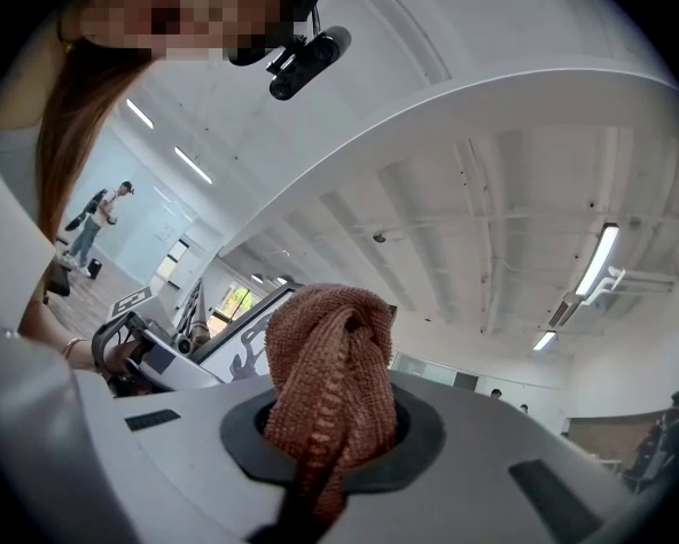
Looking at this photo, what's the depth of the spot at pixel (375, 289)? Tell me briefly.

Maybe 6.27 m.

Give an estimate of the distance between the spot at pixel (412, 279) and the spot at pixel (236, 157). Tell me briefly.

Roughly 5.75 m.

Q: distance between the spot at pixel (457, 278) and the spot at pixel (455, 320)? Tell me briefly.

2.47 m

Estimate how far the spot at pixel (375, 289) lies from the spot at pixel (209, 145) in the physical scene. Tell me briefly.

Roughly 7.00 m in a straight line.

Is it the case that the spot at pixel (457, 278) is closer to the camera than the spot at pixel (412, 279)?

yes

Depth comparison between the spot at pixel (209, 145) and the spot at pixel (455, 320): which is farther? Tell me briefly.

The spot at pixel (455, 320), by depth.

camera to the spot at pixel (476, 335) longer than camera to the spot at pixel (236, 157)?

yes

